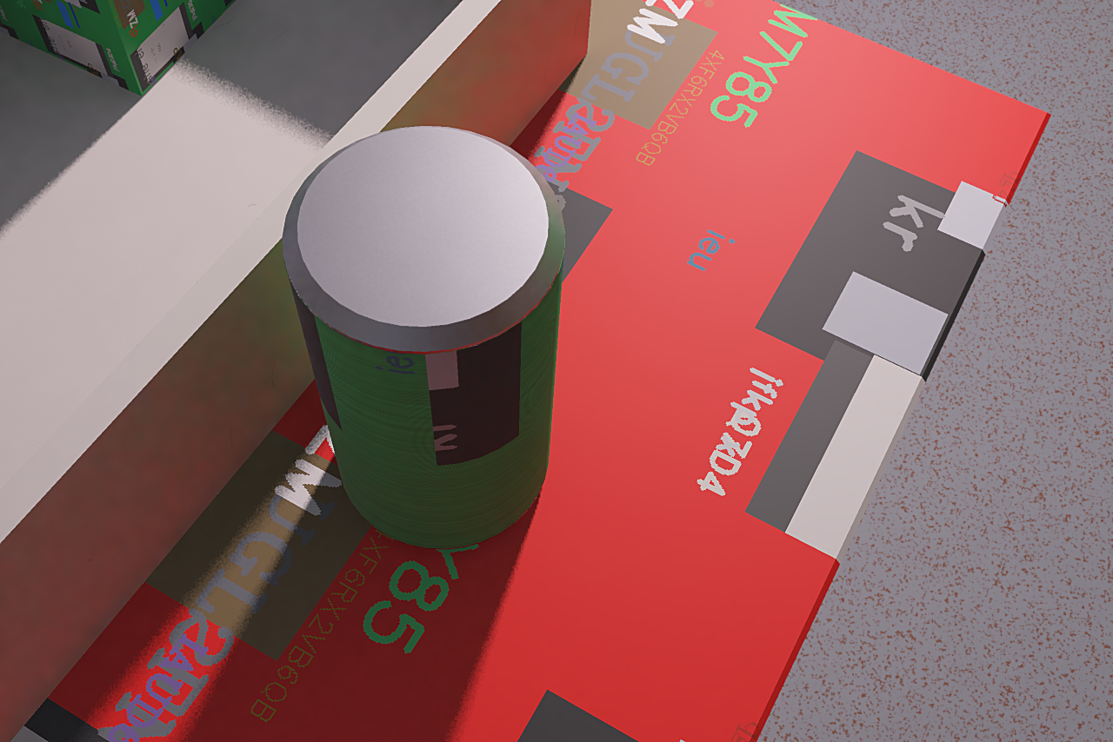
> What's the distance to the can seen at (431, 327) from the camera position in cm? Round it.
27cm.
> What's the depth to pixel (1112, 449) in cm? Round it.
119cm.
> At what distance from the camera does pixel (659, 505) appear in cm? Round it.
38cm.
